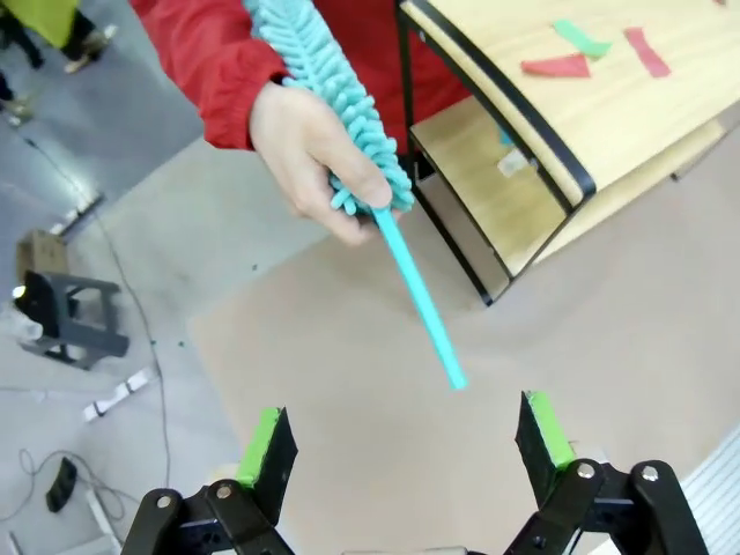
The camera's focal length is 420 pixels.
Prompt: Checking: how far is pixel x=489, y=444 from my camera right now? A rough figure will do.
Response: 515 millimetres

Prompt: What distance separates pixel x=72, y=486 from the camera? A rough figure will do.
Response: 1418 millimetres

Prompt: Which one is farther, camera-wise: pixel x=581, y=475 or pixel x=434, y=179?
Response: Pixel x=434, y=179

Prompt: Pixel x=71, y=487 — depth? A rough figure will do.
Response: 1415 millimetres

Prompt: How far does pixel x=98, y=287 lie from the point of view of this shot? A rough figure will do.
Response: 1490 millimetres

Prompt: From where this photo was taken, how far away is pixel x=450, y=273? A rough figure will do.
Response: 570 millimetres

